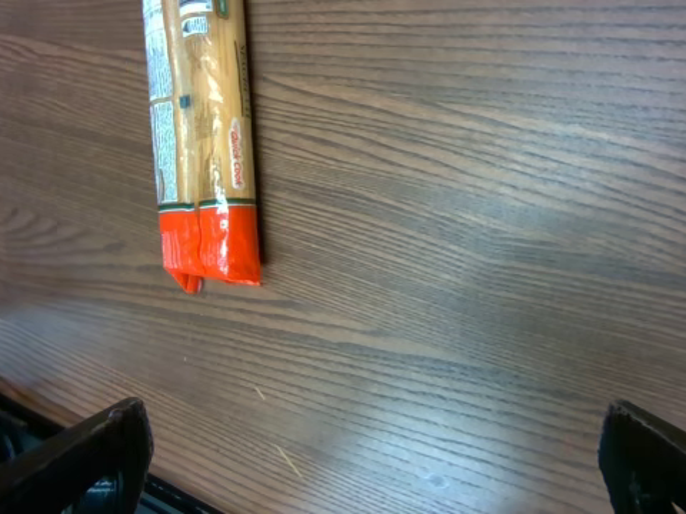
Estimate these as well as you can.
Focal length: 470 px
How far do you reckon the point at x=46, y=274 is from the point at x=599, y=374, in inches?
I'd say 19.5in.

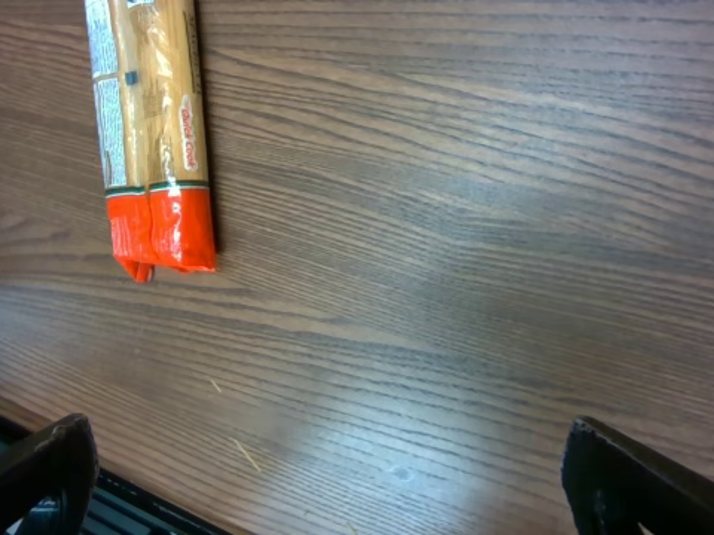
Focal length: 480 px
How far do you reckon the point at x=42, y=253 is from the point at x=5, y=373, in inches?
I'd say 5.4in.

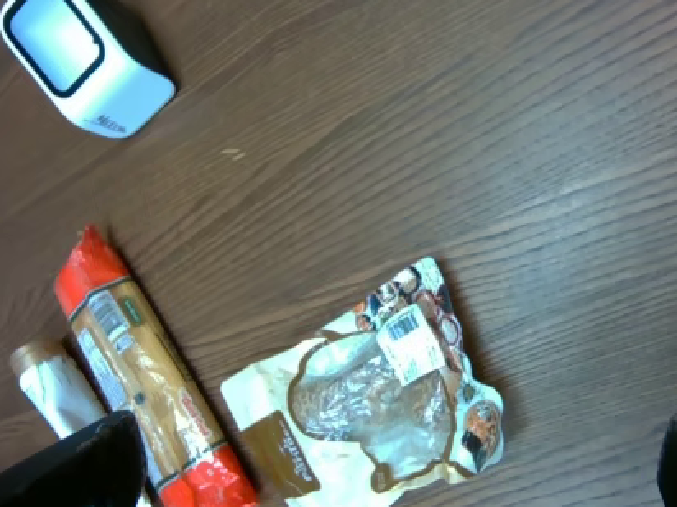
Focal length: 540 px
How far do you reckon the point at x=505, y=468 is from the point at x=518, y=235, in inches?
I'd say 6.7in.

